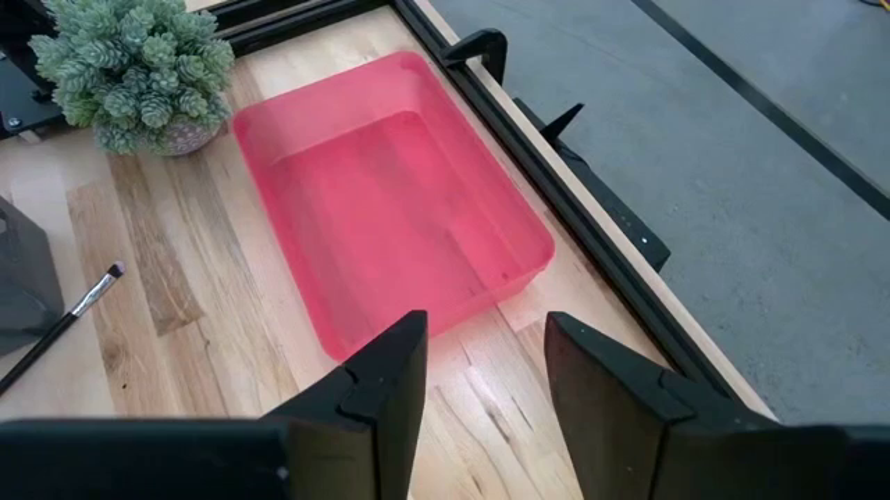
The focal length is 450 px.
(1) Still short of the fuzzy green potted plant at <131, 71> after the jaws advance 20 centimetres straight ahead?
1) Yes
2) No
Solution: 1) Yes
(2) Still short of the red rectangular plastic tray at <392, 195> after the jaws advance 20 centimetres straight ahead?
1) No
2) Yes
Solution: 2) Yes
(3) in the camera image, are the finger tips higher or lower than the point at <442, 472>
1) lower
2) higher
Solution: 2) higher
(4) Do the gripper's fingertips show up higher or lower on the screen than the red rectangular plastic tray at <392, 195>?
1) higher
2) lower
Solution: 2) lower
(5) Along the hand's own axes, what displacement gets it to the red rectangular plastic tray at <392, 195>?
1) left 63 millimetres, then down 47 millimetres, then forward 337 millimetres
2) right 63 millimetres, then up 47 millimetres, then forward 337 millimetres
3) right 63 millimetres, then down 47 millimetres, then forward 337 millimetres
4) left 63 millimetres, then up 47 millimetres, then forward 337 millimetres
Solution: 1) left 63 millimetres, then down 47 millimetres, then forward 337 millimetres
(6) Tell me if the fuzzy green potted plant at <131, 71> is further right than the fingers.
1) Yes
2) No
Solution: 2) No
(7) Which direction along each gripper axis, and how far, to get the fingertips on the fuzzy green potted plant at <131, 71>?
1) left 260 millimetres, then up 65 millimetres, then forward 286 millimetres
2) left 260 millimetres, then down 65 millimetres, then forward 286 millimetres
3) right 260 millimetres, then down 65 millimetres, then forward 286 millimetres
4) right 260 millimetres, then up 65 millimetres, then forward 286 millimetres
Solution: 1) left 260 millimetres, then up 65 millimetres, then forward 286 millimetres
